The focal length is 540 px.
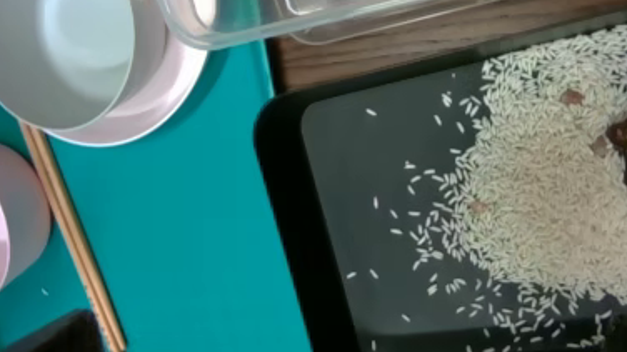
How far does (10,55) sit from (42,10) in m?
0.04

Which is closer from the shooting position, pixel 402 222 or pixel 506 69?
pixel 506 69

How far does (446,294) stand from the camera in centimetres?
31.4

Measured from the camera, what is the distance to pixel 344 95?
30.6cm

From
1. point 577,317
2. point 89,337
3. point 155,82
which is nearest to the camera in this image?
point 89,337

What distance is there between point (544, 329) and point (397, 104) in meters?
0.15

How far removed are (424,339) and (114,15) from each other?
0.28 m

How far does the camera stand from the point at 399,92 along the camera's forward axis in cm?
29.4

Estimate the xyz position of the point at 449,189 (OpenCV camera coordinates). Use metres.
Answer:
(0.076, 0.007, 0.297)

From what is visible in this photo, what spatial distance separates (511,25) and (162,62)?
0.674 feet

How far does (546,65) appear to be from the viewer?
26.3 cm

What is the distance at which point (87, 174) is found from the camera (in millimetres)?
387

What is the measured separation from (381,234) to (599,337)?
13.1 cm

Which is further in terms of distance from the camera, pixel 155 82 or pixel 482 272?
pixel 155 82

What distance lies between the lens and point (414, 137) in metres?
0.30

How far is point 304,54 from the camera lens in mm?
310

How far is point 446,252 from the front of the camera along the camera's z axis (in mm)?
307

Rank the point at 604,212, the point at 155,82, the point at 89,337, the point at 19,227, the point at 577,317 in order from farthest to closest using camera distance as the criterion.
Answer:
the point at 19,227, the point at 155,82, the point at 577,317, the point at 604,212, the point at 89,337

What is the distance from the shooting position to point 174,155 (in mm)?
357

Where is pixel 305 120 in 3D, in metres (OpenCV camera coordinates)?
(-0.004, -0.033, 0.317)

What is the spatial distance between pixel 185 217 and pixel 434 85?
18.5 cm

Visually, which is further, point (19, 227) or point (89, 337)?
point (19, 227)

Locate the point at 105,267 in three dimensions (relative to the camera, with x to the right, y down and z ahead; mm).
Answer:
(-148, 65, 402)
